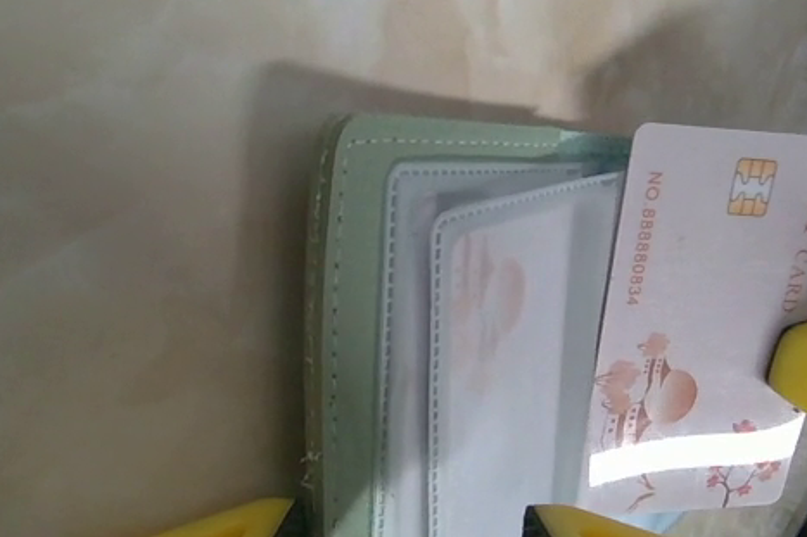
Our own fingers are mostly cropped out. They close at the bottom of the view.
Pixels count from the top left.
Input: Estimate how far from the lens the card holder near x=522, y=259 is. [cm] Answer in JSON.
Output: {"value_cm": 11.6}
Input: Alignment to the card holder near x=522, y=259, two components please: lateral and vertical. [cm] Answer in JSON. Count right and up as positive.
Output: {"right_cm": 1.8, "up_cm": 2.5}
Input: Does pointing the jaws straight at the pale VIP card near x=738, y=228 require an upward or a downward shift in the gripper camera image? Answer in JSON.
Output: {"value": "up"}
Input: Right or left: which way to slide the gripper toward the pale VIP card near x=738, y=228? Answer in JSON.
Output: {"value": "right"}
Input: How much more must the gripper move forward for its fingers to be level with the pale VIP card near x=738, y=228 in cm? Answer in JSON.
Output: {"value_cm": 5.9}
